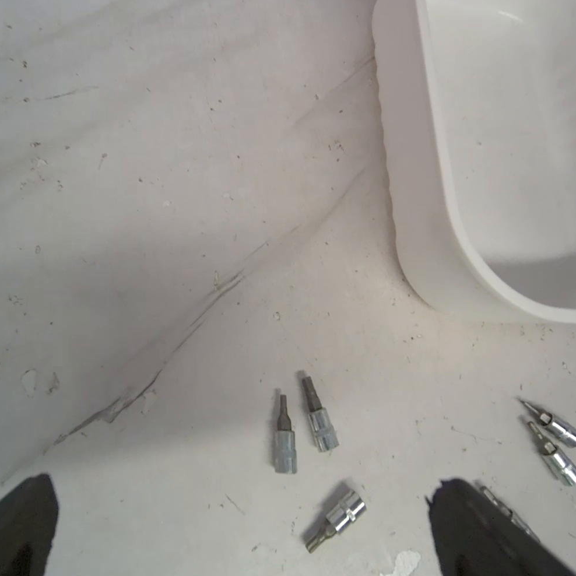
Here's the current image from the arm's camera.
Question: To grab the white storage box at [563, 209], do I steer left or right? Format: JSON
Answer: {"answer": "right"}

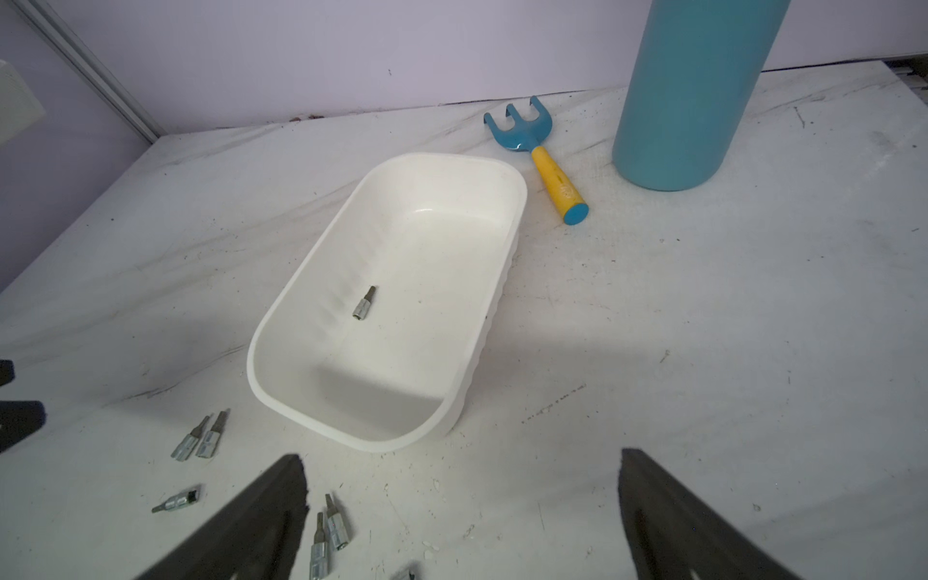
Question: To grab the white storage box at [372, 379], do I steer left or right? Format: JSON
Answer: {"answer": "left"}

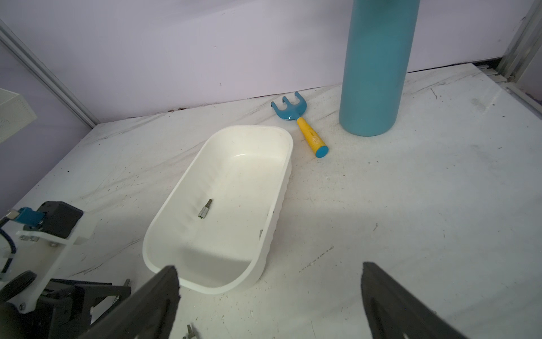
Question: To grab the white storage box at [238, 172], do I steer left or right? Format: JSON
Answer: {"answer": "left"}

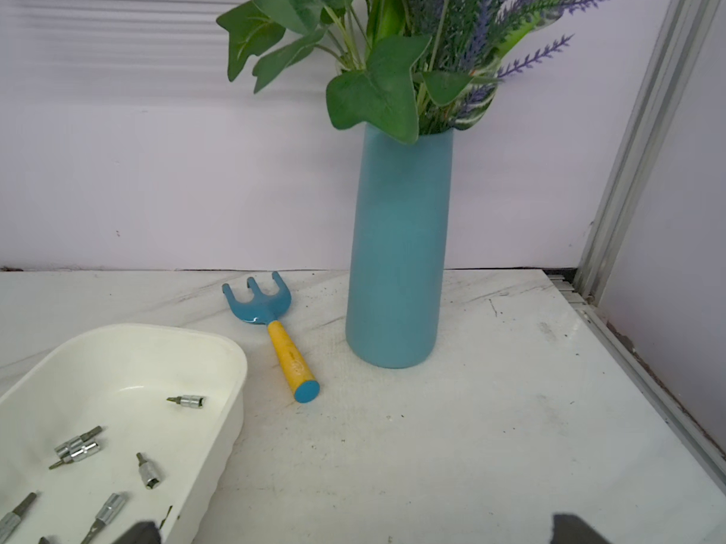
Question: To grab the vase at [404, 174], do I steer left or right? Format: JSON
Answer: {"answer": "right"}

